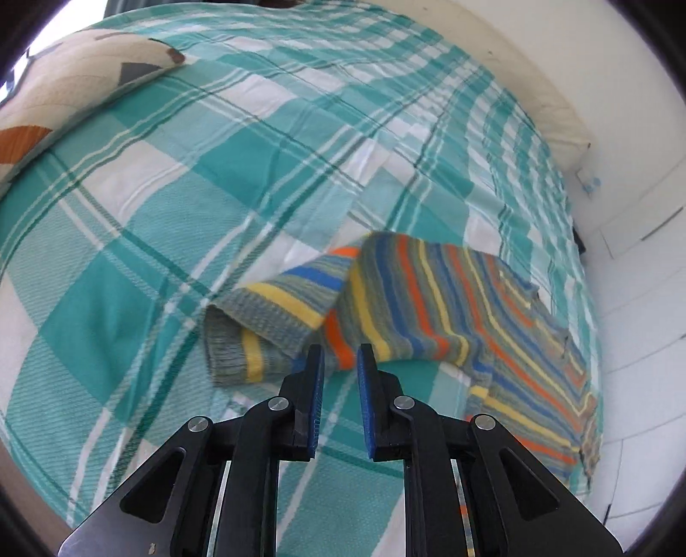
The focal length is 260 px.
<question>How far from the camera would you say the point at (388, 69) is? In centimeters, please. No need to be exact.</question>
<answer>About 59 cm</answer>
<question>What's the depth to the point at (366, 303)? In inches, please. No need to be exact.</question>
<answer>About 7 in</answer>
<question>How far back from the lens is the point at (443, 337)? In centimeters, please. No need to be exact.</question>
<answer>About 19 cm</answer>
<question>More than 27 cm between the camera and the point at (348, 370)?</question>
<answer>No</answer>
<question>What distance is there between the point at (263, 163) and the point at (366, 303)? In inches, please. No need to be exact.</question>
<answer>About 6 in</answer>
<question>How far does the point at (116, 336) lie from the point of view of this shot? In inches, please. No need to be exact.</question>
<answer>About 4 in</answer>
